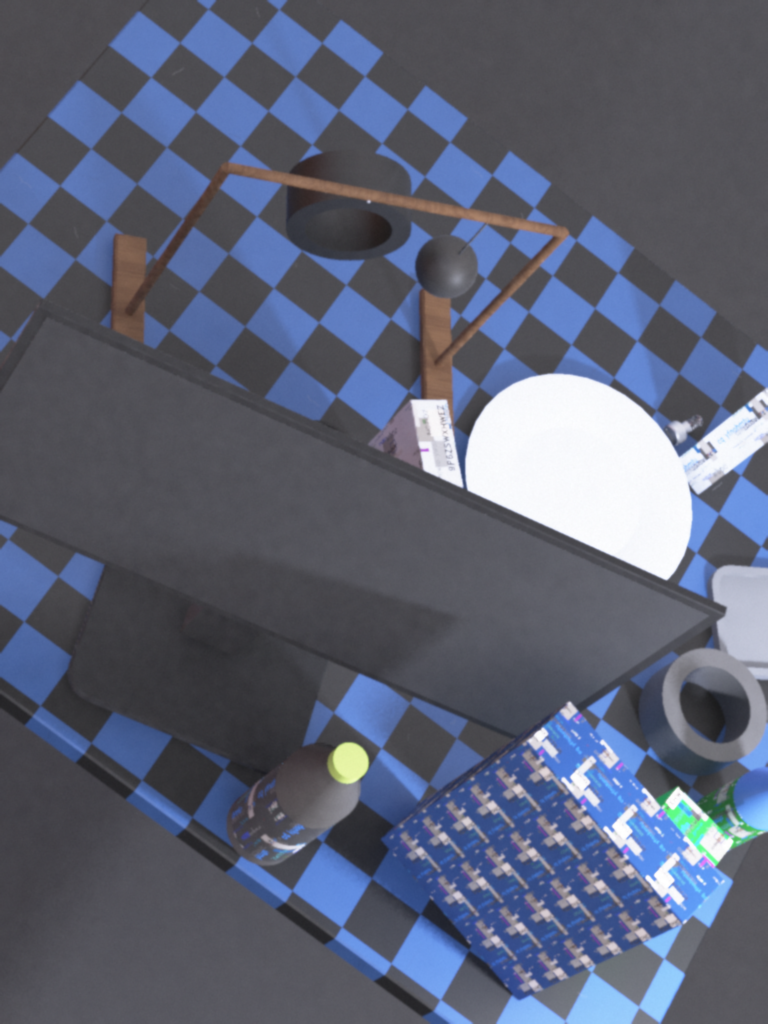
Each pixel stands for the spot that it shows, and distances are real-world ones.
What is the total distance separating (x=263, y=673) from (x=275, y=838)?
181mm

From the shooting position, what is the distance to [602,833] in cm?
198.0

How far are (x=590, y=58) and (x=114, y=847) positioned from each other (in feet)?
4.757

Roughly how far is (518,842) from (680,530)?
501 millimetres

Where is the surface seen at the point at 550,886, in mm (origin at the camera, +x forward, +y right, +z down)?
(2082, 137, 309)

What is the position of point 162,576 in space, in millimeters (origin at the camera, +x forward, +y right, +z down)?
(2117, -186, 54)

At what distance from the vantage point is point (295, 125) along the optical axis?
248.9cm

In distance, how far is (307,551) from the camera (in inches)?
79.08

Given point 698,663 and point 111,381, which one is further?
point 698,663

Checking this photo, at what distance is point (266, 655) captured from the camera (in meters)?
2.252

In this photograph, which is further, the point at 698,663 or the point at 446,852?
the point at 698,663

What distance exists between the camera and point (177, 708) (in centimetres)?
220.0

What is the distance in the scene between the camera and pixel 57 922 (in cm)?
296.0

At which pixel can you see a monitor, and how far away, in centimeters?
(295, 558), 202.5 centimeters

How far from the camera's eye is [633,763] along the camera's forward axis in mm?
2368

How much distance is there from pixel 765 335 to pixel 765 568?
1.251 metres

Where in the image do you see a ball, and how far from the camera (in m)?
(446, 266), 2.230 m

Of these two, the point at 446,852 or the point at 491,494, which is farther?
the point at 491,494

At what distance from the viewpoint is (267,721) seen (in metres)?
2.229
